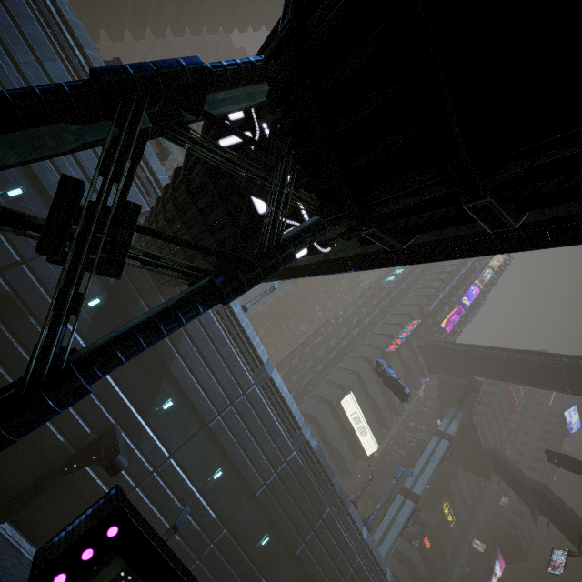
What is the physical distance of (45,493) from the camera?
1308cm

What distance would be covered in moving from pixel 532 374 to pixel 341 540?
3083 centimetres

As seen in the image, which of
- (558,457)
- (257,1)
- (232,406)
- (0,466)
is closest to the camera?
(0,466)

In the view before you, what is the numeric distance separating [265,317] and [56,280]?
163 feet

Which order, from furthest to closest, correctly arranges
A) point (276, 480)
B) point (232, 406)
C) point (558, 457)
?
point (558, 457) → point (276, 480) → point (232, 406)

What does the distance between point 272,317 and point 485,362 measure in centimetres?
3896

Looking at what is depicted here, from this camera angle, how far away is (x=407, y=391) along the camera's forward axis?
88.3 feet

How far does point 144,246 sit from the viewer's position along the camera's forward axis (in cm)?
1349

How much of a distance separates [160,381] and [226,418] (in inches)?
184

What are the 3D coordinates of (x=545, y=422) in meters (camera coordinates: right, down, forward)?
(68.35, 35.33, 78.25)

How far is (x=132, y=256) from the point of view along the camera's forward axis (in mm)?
4211

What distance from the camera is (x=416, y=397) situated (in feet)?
202

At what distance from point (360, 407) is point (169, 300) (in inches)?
1609

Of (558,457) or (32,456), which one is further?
(558,457)

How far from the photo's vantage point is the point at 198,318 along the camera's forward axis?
17047mm

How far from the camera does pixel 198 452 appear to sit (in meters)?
16.9

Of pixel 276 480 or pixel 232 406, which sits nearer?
pixel 232 406

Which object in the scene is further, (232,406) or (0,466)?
(232,406)

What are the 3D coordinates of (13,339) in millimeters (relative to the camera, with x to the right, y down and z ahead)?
(-11963, 2095, 12531)

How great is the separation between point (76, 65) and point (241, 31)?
1839 inches

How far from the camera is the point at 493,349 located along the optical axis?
1540 inches

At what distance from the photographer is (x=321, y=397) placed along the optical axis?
3972 cm

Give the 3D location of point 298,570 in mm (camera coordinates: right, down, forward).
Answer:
(545, 19714, 20516)
